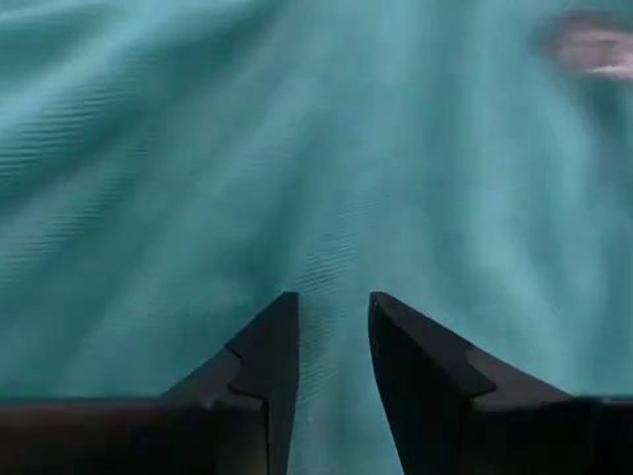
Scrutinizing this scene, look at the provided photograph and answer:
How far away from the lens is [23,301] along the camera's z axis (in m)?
0.10

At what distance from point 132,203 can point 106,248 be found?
0.01 metres

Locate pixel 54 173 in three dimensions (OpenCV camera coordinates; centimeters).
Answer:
(-6.4, -1.6, 10.2)

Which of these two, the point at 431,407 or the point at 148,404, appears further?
the point at 431,407

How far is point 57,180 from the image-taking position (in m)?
0.10

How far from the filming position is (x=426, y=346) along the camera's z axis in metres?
0.07

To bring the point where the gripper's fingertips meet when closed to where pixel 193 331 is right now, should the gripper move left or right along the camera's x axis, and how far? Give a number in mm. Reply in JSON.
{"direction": "left", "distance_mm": 38}

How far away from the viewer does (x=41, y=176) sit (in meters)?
0.10

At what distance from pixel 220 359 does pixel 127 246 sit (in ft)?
0.18

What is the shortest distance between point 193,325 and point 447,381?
7.0cm

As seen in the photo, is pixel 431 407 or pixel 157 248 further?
pixel 157 248

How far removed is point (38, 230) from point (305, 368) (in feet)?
0.25

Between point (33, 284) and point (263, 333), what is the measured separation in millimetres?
62

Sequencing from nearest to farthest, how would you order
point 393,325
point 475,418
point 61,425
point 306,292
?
point 61,425 < point 475,418 < point 393,325 < point 306,292

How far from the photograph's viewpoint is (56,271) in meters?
0.10

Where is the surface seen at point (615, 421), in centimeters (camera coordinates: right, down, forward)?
(2.5, 1.6, 3.7)

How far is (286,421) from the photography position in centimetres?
8.0

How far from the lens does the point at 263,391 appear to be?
6.0cm

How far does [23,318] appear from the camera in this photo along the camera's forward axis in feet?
0.32

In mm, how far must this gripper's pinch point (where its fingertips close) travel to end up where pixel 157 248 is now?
51

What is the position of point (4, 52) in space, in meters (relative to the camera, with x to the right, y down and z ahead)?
(-0.078, -0.046, 0.103)

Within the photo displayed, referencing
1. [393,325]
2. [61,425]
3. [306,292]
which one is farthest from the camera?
[306,292]

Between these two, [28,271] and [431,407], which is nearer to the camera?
[431,407]

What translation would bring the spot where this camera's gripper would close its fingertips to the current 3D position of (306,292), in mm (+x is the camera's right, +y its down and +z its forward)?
(-9, -4, 15)

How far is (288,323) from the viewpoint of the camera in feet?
0.28
